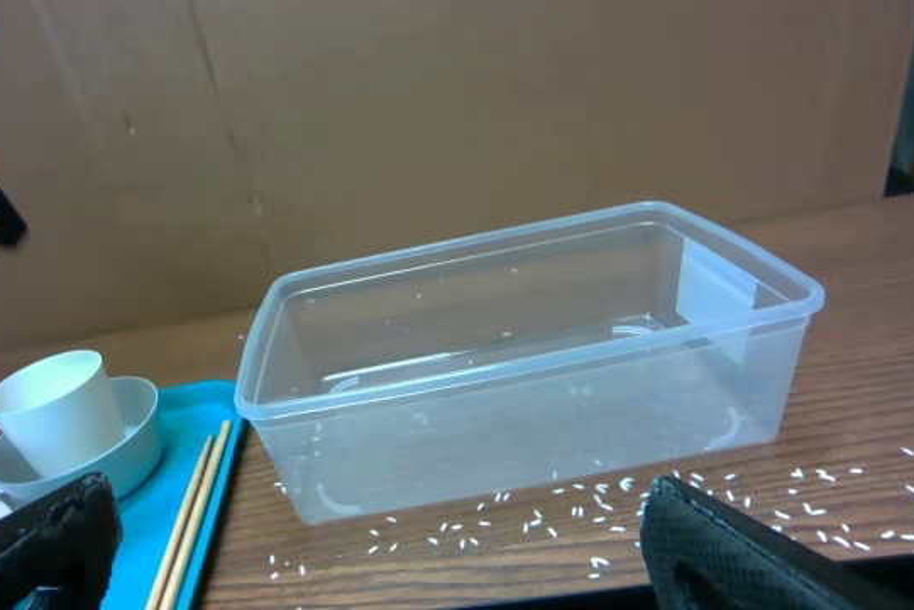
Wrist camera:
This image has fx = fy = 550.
How far are the gripper fingertips from the small white cup? Round it.

about 0.33 m

How far left or right should I steer the arm to line up with the teal tray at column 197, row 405? Round it.

left by 0.16 m

how far do I still have to push forward to be even with the teal tray
Round it.

about 0.33 m

